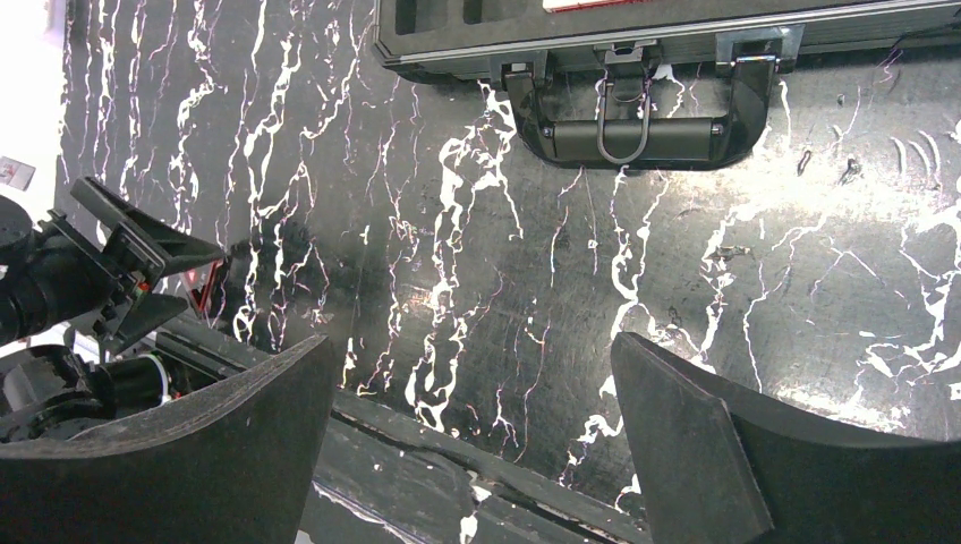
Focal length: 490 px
Please estimate how far the black case at (502,42) lies ahead of the gripper tips along its pointing axis.
(1) 199 millimeters
(2) 1714 millimeters
(3) 836 millimeters
(4) 408 millimeters
Answer: (1)
How far across, left or right, is the black case at (502,42) from the jaws? No need to be exact.
Answer: 17 millimeters right
